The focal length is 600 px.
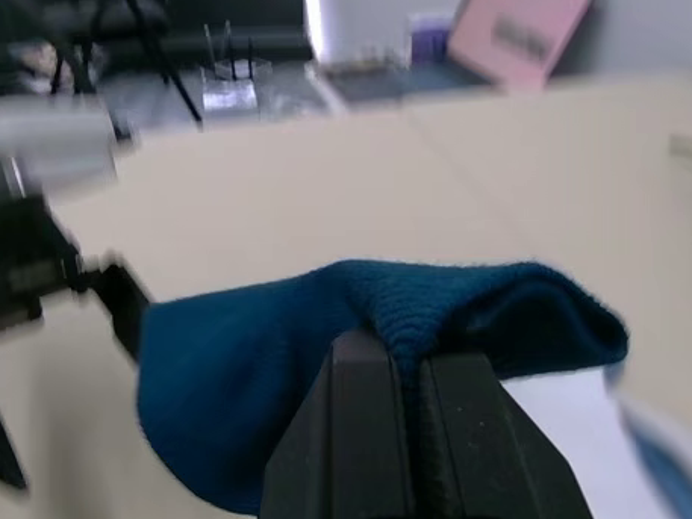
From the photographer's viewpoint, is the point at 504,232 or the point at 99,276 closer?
the point at 99,276

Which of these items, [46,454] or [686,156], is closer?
[46,454]

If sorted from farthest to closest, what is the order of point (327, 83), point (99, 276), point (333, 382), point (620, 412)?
point (327, 83), point (620, 412), point (99, 276), point (333, 382)

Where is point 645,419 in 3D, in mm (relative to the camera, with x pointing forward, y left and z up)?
(290, -148, -80)

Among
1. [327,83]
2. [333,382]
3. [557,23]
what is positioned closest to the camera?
[333,382]

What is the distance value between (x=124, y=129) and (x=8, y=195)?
0.051m

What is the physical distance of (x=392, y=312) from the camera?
0.278ft

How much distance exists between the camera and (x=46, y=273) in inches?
9.10

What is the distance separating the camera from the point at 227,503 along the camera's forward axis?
0.389 ft

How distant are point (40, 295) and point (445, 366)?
20.7 cm

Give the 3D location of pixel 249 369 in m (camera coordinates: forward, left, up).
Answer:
(0.117, 0.019, -0.022)

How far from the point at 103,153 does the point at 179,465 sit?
0.496 ft

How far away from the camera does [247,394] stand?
116mm

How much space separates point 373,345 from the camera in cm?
8.0

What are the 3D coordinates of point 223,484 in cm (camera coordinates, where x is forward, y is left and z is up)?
(11.7, 2.5, -4.5)

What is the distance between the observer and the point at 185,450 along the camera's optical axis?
0.117 metres

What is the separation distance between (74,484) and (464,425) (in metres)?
0.277

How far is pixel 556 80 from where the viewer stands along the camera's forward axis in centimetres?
101.3

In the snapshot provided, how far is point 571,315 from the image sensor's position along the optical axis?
0.306 feet

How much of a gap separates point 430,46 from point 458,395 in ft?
4.205

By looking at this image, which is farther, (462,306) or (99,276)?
(99,276)

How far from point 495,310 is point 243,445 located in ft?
0.193

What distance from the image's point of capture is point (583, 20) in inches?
37.44
